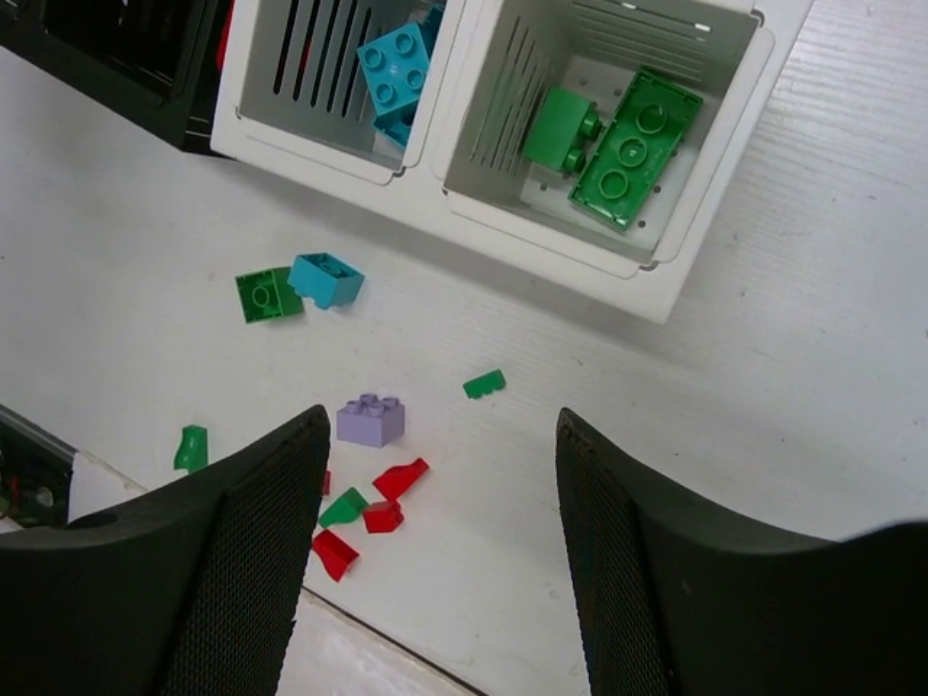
quick depth q: does the white slotted plastic bin near (453, 166) need to go farther from the cam or closer to the cam to get to the small red plastic brick near (398, 479)?
farther
If the robot picked up the green brick near (656, 115), would it need to carry it left or right to reach the white slotted plastic bin near (453, 166)?
left
If the gripper fingers can only open to 6 cm, is the green brick near (656, 115) too wide to fit between them? (Y/N)
N.
The small red plastic brick near (398, 479) is where the green brick near (656, 115) has to end up. Which way does it move, left or right?
left
Relative to the photo, should the small red plastic brick near (398, 479) be pushed down or up so it arrives at the white slotted plastic bin near (453, 166)?
up
